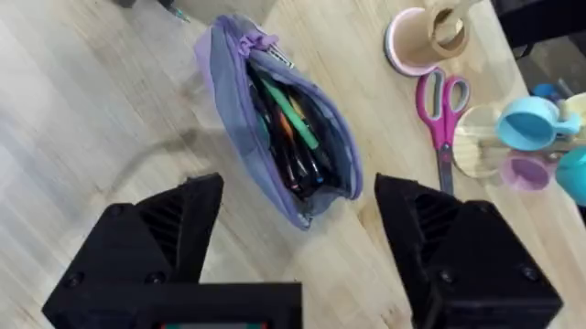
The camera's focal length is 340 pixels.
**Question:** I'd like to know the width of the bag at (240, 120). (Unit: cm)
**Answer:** 9.3

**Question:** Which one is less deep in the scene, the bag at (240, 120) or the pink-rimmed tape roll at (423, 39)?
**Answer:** bag

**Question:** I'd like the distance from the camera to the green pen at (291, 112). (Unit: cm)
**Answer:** 33.6

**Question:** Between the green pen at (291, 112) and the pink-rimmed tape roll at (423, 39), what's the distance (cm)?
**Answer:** 16.1

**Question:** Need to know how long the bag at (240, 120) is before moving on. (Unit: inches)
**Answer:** 8.3

